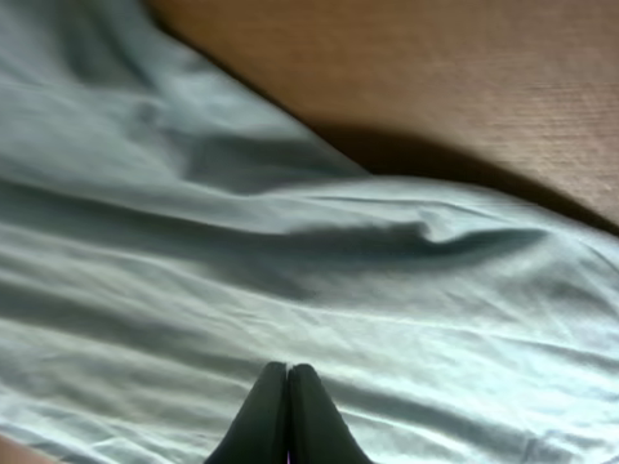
From where this photo was taken, how far away is the spot at [444, 81]? Answer: 5.2 inches
From where this photo was taken, how far away is the spot at [501, 415]? Answer: 9.5 inches
From where this photo was taken, how far away is the spot at [83, 126]? Answer: 5.7 inches
From where this photo was taken, how far away is the spot at [286, 154]? Answer: 5.8 inches
From where this photo was taken, how far away is the spot at [155, 276]? Answer: 7.5 inches
From where this photo was taken, how far away is the spot at [586, 271]? Answer: 6.9 inches
